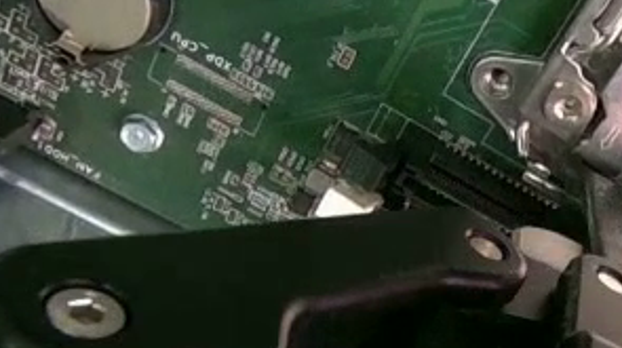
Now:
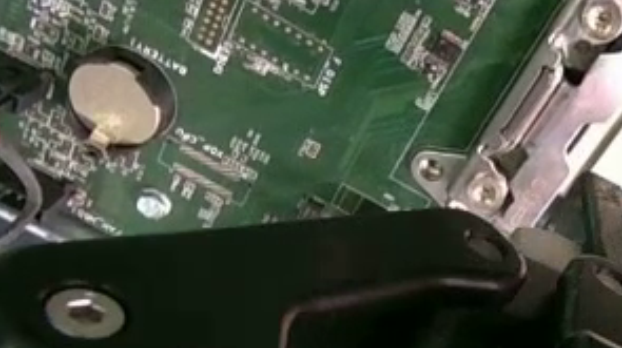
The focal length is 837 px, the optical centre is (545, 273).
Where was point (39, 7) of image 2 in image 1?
out of view
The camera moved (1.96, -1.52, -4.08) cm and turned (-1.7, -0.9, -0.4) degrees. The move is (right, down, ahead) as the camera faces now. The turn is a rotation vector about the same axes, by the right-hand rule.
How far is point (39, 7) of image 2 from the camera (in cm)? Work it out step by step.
In image 1: out of view, so can't triangulate
Depth ~ 17.6 cm
